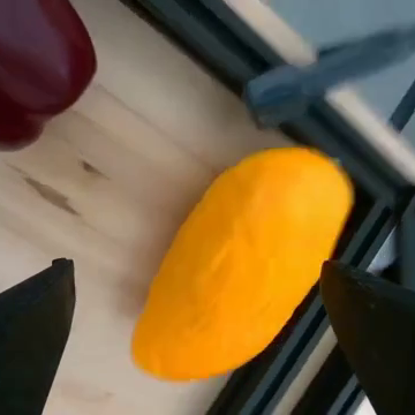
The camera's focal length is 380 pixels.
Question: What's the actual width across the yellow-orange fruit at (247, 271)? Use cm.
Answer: 6 cm

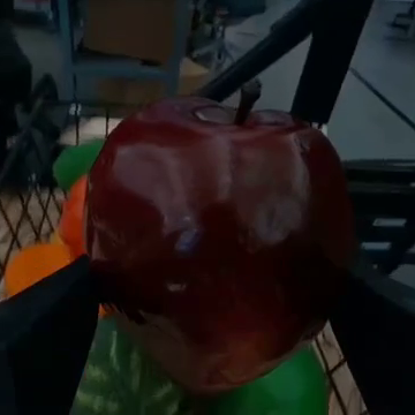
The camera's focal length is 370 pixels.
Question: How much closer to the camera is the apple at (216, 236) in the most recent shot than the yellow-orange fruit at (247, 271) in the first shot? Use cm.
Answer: 7 cm

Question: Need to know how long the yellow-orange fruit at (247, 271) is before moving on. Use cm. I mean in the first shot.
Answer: 11 cm

